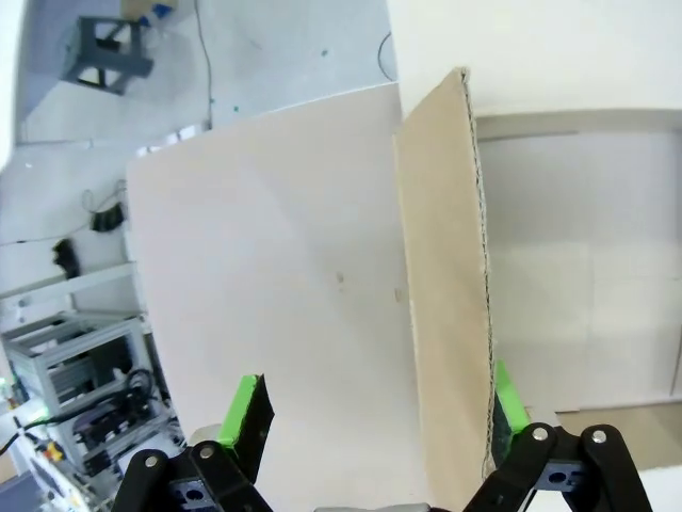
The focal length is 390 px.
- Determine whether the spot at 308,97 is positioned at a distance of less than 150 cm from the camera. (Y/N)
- Y
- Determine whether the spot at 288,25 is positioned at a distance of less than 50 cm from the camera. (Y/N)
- N
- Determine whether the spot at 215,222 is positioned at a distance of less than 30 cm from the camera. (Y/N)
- N
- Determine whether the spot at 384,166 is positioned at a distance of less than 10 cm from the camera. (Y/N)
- N
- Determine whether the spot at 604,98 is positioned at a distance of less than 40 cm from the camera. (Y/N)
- Y
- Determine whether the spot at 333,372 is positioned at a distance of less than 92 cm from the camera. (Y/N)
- Y
